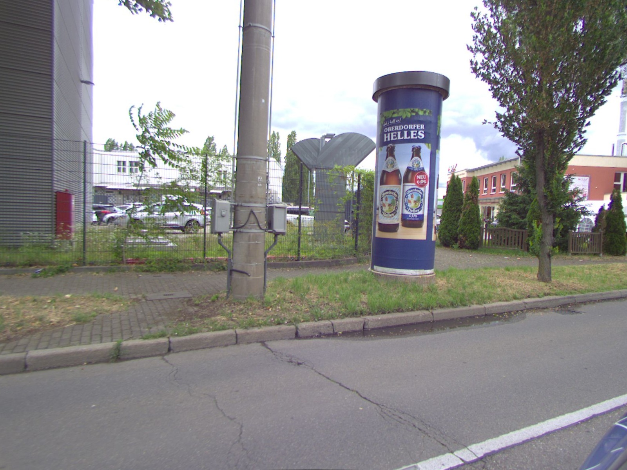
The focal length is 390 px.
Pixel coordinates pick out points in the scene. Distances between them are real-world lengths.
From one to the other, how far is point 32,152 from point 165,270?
16.5 ft

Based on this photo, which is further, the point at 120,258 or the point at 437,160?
the point at 120,258

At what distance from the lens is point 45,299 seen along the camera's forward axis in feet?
19.2

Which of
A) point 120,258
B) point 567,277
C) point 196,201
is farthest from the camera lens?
point 567,277

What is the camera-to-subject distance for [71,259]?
839 cm

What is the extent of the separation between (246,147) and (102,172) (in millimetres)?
76454

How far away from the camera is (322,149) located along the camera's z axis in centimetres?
1415

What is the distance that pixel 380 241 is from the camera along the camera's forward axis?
8.17 meters

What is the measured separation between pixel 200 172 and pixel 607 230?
1867 cm

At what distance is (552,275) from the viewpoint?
8.88 metres

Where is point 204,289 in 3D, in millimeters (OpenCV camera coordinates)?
(-1870, 901, 6705)

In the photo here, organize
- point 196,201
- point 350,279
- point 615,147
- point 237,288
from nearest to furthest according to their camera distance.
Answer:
point 237,288 < point 350,279 < point 196,201 < point 615,147

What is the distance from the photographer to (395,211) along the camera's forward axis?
7.93m

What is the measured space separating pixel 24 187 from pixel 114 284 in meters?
5.13

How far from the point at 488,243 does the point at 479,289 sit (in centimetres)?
1125

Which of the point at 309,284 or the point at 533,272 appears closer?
the point at 309,284

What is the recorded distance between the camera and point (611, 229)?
18164 millimetres

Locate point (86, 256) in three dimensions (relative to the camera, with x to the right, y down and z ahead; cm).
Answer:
(-517, 47, 887)

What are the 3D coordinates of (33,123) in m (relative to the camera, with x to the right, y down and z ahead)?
(-7.19, -2.76, 9.99)

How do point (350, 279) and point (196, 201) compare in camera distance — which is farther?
point (196, 201)

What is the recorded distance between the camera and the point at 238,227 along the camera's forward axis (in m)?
6.19

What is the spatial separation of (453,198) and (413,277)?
11868 mm

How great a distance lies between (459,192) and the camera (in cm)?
1849
